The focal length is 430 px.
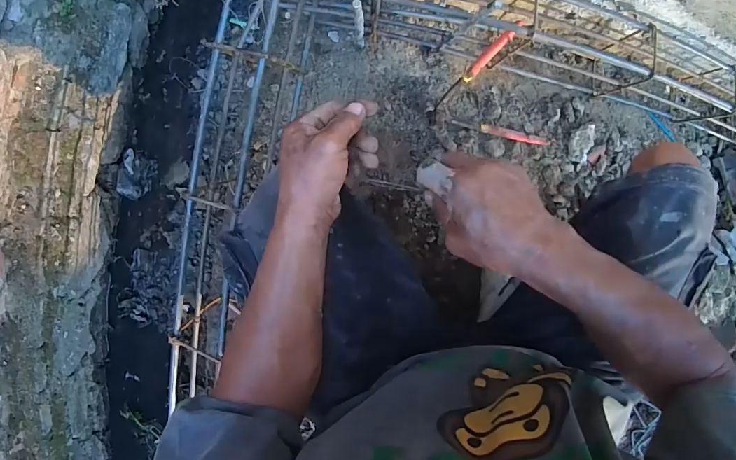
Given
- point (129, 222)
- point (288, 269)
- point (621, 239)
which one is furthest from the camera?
point (129, 222)

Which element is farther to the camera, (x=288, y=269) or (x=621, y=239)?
(x=621, y=239)

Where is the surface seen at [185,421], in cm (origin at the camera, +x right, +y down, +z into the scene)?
(-14.9, 16.8, 31.8)

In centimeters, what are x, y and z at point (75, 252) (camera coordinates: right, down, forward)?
(-60.1, 6.8, 74.8)

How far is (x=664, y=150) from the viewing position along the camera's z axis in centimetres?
36.6

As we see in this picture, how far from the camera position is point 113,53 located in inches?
28.72

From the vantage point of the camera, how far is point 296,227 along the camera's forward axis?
1.138ft

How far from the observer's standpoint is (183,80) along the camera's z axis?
912 millimetres

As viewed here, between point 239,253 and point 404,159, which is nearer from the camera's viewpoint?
point 239,253

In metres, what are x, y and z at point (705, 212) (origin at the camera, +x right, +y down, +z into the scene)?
(0.350, -0.001, 0.346)

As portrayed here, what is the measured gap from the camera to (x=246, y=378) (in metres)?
0.34

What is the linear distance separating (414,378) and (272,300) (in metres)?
0.14

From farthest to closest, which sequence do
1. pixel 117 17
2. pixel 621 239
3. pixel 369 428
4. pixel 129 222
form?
pixel 129 222 → pixel 117 17 → pixel 621 239 → pixel 369 428

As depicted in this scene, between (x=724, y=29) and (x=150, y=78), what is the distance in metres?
1.21

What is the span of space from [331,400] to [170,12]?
99.7cm

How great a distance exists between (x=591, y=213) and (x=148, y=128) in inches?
37.50

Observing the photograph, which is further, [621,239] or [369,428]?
[621,239]

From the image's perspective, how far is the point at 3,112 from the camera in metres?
0.54

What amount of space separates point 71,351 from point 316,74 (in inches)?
31.75

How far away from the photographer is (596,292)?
0.29m

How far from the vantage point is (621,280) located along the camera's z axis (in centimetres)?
28.8

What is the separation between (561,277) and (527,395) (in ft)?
0.32

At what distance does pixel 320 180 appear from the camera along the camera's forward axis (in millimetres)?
346
